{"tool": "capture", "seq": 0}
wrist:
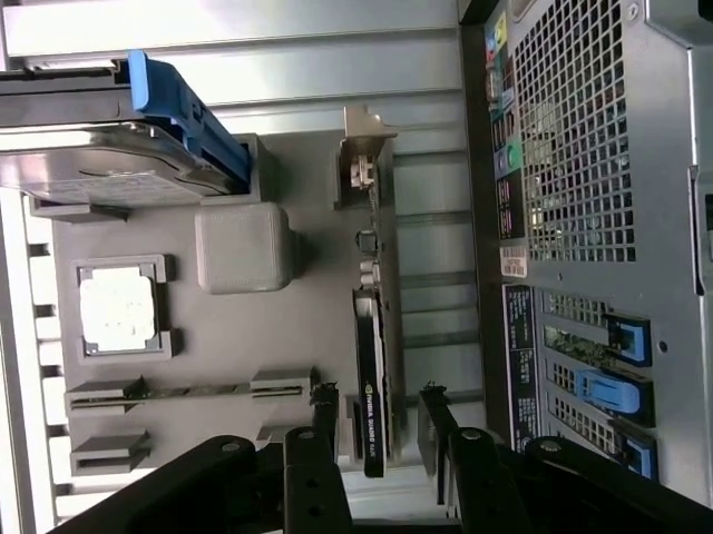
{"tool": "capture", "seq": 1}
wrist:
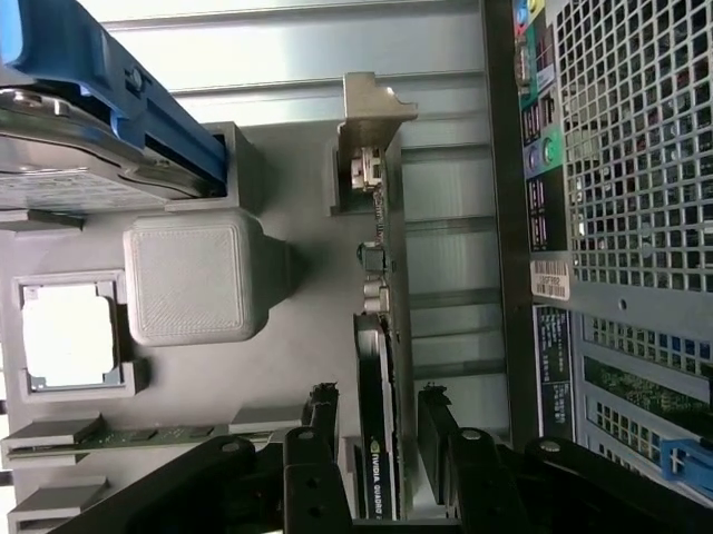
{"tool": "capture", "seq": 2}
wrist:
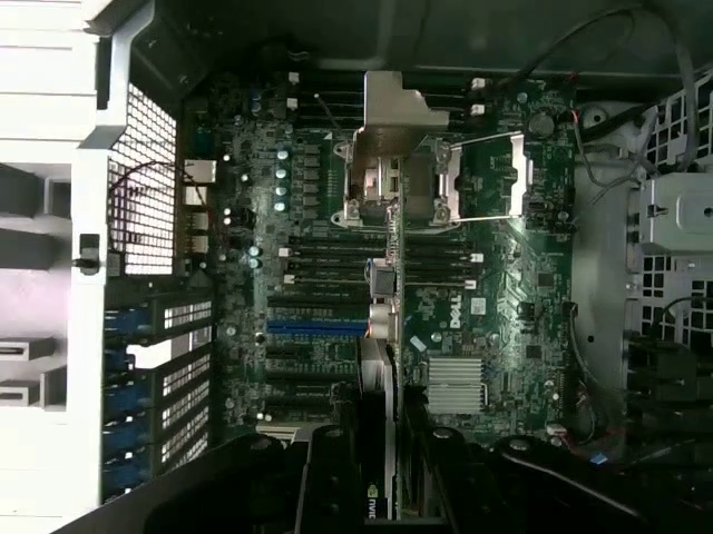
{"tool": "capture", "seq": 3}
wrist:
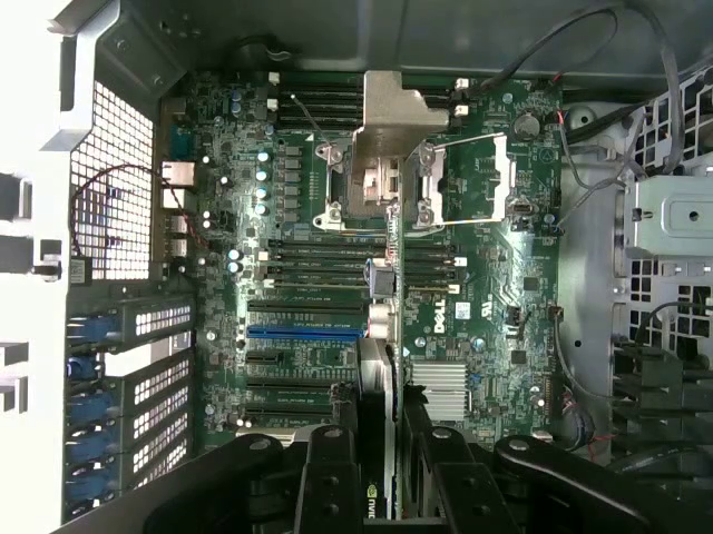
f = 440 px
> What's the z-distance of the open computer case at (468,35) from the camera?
0.286 metres
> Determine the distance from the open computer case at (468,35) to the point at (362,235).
0.154 metres
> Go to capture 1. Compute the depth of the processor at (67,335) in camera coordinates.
0.214 metres
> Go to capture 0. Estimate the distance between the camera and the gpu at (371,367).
0.204 metres
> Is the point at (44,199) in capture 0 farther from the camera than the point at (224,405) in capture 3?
no
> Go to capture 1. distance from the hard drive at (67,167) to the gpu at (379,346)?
0.114 metres
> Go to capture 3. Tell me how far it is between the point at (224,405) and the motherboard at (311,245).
0.143 metres
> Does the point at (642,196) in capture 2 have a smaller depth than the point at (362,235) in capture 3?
yes
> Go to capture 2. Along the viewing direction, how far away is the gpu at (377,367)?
0.146 metres
